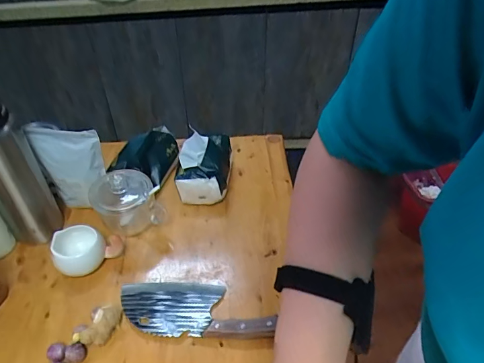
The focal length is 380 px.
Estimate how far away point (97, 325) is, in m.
0.53
